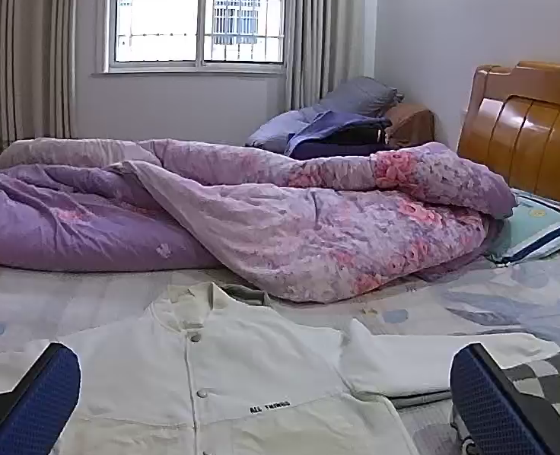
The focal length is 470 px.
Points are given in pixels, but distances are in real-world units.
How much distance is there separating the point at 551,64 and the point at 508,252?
31.95 inches

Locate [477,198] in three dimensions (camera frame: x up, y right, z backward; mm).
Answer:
(74, 524, -1163)

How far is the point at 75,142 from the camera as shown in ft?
5.02

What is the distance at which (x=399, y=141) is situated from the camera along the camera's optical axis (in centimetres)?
256.0

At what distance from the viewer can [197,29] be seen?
322.5 cm

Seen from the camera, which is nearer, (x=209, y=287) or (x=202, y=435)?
(x=202, y=435)

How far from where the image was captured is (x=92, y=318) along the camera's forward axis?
856mm

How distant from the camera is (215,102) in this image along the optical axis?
10.829 feet

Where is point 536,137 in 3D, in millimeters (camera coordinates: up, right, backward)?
(331, 959, -1535)

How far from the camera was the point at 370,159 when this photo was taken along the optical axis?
126.1 cm

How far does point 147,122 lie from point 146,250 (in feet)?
7.86

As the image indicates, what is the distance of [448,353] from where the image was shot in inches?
31.01

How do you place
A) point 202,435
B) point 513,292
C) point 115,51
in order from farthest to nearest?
point 115,51
point 513,292
point 202,435

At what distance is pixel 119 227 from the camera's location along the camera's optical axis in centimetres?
111.0

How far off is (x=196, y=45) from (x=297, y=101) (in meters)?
0.87

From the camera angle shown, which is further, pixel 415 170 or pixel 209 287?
pixel 415 170

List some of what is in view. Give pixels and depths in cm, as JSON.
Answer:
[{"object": "rumpled purple floral quilt", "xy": [233, 213], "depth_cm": 110.4}, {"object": "white snap-button jacket", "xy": [219, 442], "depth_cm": 57.5}]

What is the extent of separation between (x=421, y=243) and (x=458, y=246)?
0.406ft
